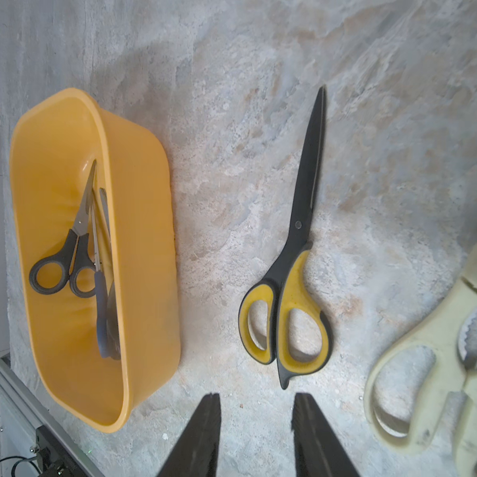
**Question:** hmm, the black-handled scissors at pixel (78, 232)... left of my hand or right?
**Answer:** left

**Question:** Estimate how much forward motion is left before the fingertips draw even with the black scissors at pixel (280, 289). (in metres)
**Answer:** ~0.092 metres

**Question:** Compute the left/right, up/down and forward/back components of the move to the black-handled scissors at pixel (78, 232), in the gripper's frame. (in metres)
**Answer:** 0.196 metres left; 0.027 metres down; 0.198 metres forward

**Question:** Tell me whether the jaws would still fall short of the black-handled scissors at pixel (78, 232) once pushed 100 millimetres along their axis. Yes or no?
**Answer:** yes

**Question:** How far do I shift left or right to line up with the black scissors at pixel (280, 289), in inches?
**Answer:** 0.5 inches right

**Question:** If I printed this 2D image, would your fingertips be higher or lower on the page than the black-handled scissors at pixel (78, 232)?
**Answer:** lower

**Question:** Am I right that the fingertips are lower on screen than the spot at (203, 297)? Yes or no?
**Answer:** yes

